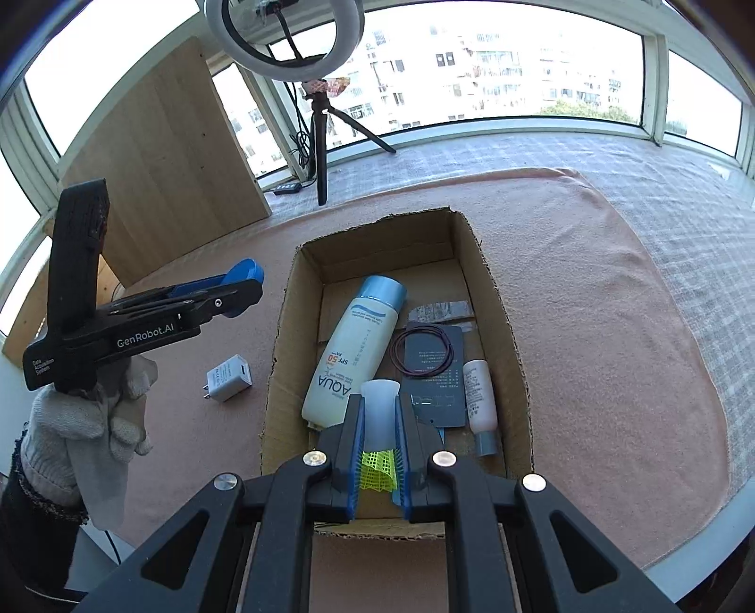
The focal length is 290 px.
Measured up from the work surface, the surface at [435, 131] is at 1.7 cm.
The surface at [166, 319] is 16.4 cm above the work surface.
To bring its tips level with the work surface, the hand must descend 10.6 cm.
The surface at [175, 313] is 16.2 cm above the work surface.
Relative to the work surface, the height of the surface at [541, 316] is 0.0 cm.
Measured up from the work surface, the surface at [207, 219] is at 4.7 cm.
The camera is 22.9 cm above the work surface.
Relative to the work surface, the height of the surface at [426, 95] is 9.3 cm.
